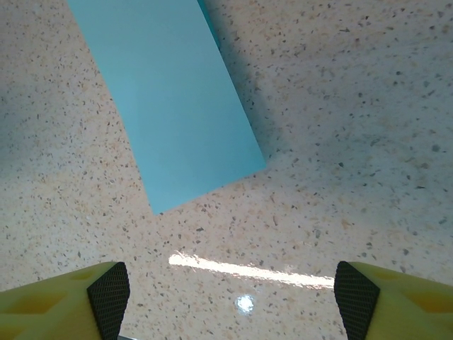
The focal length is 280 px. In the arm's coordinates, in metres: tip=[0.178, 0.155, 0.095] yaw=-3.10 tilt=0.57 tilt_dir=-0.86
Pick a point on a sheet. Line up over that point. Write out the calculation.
Sheet: at (166, 99)
Spot straight below the gripper: (282, 224)
Offset right in the picture: about -0.074 m
Offset up in the picture: about 0.082 m
Picture right, in the arm's axes = (cos(yaw), sin(yaw)) = (cos(-3.10), sin(-3.10)) = (-0.999, -0.042)
Picture up, in the arm's axes = (-sin(yaw), cos(yaw)) = (0.042, -0.999)
Move = offset right * picture right + offset up * picture up = -0.074 * (-0.999, -0.042) + 0.082 * (0.042, -0.999) = (0.077, -0.079) m
Target = tip + move = (0.178, 0.155) + (0.077, -0.079) = (0.255, 0.076) m
Distance to move = sqrt(0.077^2 + (-0.079)^2) = 0.110 m
Lined up before the move (within 0.02 m)? 0.110 >= 0.02, so no
